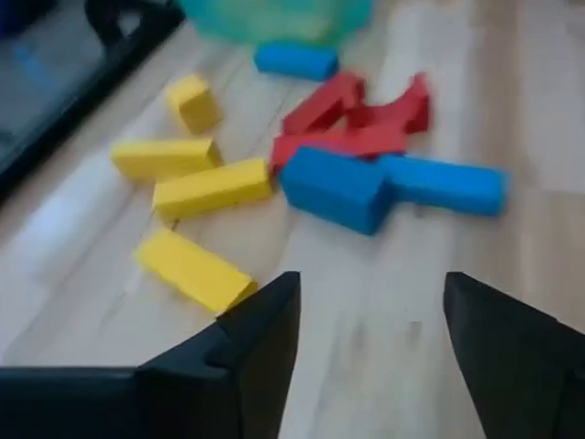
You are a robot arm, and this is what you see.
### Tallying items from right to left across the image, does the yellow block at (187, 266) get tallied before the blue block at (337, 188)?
No.

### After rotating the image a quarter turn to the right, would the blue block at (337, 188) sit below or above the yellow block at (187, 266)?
Below.

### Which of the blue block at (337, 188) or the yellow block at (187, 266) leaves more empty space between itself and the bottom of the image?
The blue block.

